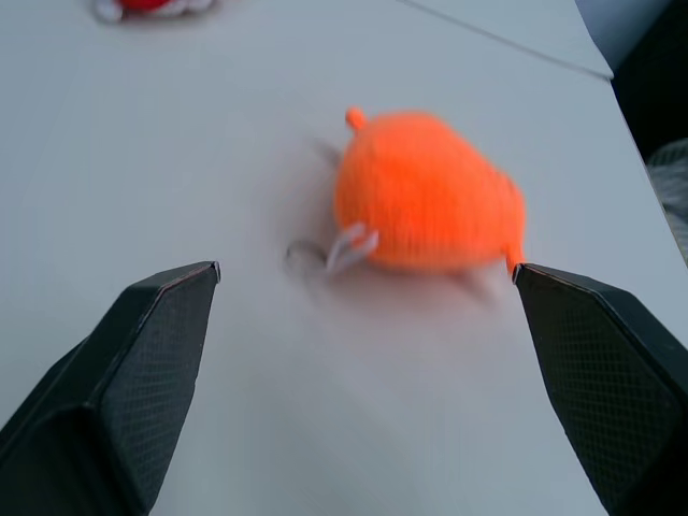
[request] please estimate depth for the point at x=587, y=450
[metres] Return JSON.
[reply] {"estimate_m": 0.073}
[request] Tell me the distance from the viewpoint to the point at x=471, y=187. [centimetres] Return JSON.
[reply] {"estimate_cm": 16.1}
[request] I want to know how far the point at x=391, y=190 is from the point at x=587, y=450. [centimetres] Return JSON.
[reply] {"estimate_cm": 10.4}
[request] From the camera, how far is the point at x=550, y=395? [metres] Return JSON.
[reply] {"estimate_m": 0.087}
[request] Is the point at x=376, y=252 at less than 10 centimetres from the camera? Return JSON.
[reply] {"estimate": false}
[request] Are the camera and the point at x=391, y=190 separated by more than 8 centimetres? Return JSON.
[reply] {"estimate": true}
